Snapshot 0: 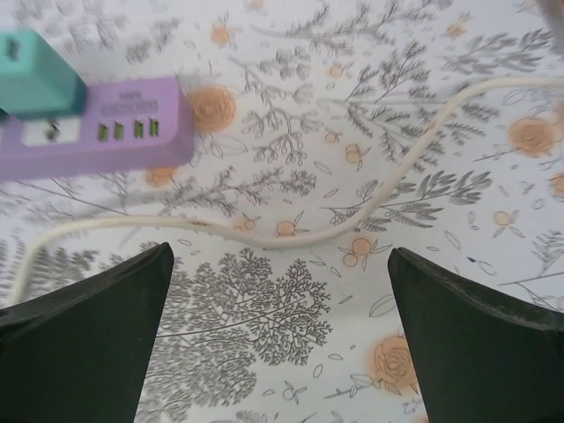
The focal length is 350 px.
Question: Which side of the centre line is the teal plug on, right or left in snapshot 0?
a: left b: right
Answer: a: left

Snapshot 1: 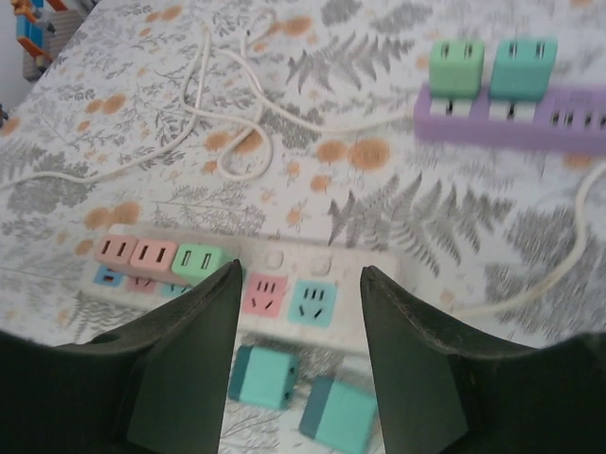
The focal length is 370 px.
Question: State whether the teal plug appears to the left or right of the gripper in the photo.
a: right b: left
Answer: a: right

